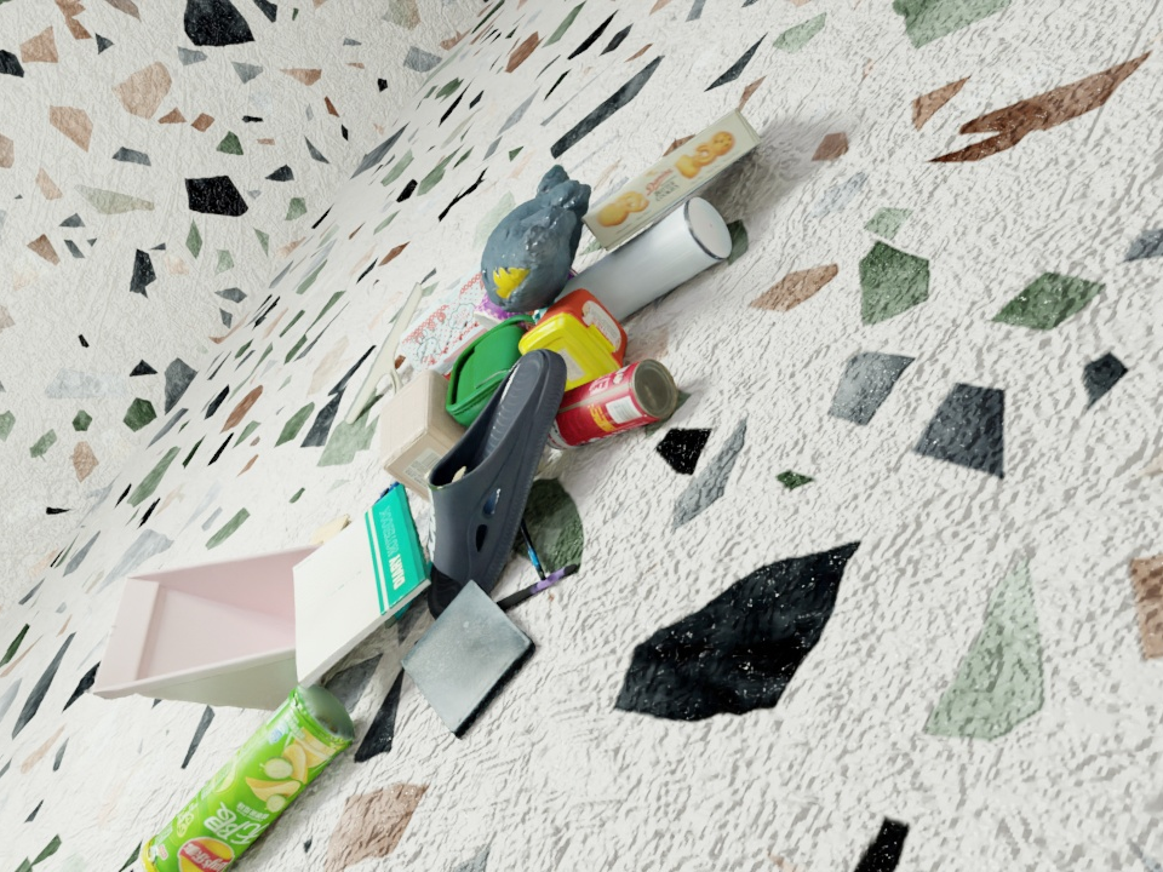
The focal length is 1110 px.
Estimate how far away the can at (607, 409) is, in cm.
99.4
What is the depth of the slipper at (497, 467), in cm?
101.2
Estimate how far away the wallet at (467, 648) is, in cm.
91.5
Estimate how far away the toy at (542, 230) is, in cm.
113.6
